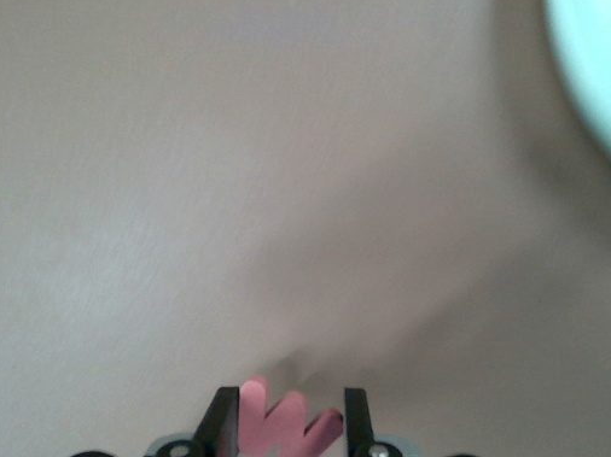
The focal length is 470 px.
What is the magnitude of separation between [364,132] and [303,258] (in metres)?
0.057

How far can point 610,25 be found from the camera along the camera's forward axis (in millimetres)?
181

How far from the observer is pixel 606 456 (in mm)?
186

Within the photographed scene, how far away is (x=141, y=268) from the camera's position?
0.192m

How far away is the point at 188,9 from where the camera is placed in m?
0.193

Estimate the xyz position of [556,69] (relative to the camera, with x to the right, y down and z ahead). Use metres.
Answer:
(0.102, -0.065, 0.188)

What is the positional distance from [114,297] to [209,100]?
0.089 metres

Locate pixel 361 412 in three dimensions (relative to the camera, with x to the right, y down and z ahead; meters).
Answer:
(0.017, 0.055, 0.136)

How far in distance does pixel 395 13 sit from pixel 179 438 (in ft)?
0.569

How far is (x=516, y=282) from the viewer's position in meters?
0.188

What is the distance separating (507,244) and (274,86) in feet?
0.377

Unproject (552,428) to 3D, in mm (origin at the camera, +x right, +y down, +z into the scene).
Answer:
(103, 84, 187)

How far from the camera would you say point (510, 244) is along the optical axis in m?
0.188

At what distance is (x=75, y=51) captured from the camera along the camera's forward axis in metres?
0.195

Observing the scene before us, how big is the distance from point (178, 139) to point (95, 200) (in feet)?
0.137

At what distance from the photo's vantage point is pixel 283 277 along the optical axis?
191 mm

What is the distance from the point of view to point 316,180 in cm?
19.1

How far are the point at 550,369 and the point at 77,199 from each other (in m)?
0.207
